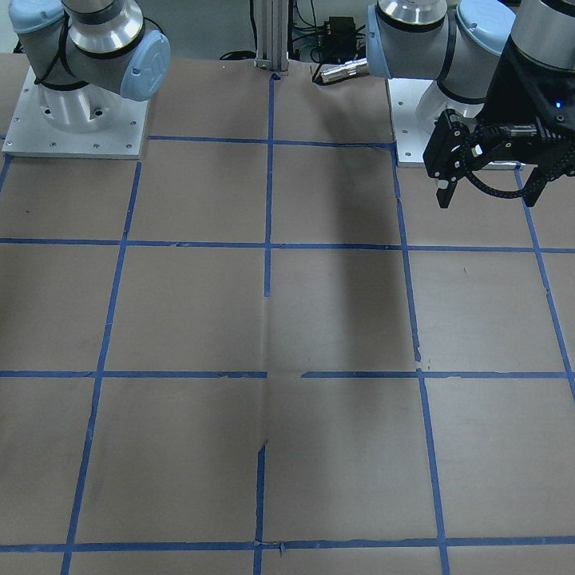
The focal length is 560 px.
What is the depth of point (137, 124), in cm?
108.8
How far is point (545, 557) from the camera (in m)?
0.742
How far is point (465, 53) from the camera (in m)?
0.943
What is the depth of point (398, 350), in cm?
88.4
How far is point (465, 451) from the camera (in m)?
0.807
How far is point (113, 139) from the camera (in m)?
1.058
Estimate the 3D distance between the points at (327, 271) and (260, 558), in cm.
45.1
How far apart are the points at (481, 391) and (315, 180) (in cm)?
48.3
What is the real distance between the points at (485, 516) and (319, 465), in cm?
23.7
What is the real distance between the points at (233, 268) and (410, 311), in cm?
30.7
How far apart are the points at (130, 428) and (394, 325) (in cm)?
43.3
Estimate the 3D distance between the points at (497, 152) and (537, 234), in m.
0.564
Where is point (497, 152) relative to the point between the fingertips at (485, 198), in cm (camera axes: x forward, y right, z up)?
-7.3, -1.2, 2.9
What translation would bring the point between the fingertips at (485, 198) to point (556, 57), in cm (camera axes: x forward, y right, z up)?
-16.6, -0.1, 7.6
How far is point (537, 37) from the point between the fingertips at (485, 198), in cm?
18.8
